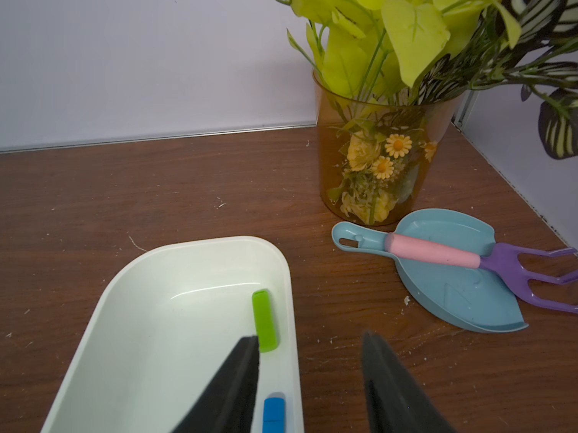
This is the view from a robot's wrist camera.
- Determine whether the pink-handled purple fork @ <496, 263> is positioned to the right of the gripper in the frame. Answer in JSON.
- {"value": true}
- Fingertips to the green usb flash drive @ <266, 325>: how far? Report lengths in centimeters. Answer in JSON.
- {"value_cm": 18.2}
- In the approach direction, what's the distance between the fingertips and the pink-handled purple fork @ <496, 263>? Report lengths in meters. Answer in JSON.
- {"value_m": 0.176}
